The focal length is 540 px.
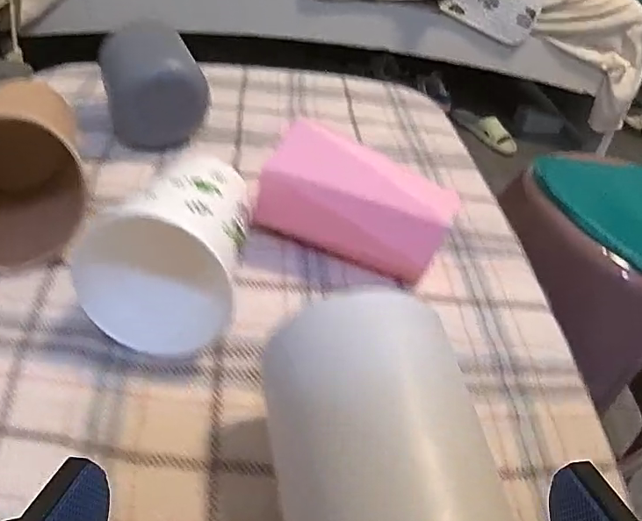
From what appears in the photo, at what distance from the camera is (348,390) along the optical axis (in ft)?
0.508

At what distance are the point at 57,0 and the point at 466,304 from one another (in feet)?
4.533

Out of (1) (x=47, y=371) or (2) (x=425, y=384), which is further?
(1) (x=47, y=371)

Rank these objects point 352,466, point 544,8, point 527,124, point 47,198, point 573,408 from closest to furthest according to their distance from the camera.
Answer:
point 352,466, point 573,408, point 47,198, point 544,8, point 527,124

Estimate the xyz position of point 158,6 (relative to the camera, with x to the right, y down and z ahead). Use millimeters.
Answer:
(-418, -668, 1255)

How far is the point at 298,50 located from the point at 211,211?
1.634 meters

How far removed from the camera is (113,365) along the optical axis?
224 mm

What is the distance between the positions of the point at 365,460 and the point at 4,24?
142.4 centimetres

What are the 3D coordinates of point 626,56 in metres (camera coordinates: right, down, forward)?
(0.936, -0.656, 1.403)

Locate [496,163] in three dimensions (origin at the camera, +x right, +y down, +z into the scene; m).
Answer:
(0.517, -0.294, 1.532)

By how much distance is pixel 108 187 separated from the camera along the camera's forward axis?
32.4 centimetres

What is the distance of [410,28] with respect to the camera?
135.9cm

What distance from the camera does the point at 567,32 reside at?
135.9 centimetres

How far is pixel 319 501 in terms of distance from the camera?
0.138 meters

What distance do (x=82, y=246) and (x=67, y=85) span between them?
30.6cm

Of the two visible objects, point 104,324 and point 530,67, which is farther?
point 530,67

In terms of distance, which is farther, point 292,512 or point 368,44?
point 368,44

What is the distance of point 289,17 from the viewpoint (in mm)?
1316

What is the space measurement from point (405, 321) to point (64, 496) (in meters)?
0.117

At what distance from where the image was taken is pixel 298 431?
0.156 metres

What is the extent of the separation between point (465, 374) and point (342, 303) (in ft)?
0.347

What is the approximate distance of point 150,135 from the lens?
0.348 metres

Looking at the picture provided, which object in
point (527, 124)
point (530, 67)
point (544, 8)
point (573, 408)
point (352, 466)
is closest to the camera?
point (352, 466)
